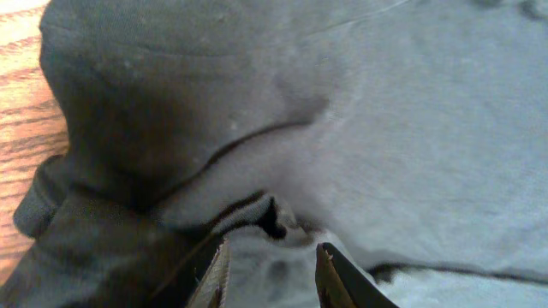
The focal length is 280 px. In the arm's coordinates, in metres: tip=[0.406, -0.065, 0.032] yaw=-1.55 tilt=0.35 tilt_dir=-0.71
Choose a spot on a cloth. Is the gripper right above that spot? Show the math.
Cloth: at (354, 106)
Where the gripper would land: (255, 213)
Gap right in the image: about 0.050 m
Gap up in the image: about 0.049 m
Image right, in the arm's axes = (cos(yaw), sin(yaw)) = (cos(-1.55), sin(-1.55)) = (0.021, -1.000)
Image up, in the arm's axes = (-sin(yaw), cos(yaw)) = (1.000, 0.021)
Move = gap right * image right + gap up * image up = 0.050 * (0.021, -1.000) + 0.049 * (1.000, 0.021) = (0.050, -0.049) m
Target = tip + move = (0.406, -0.065) + (0.050, -0.049) = (0.456, -0.114) m
Distance to move = sqrt(0.050^2 + (-0.049)^2) = 0.070 m
Lined up (within 0.02 m)? 0.070 >= 0.02, so no
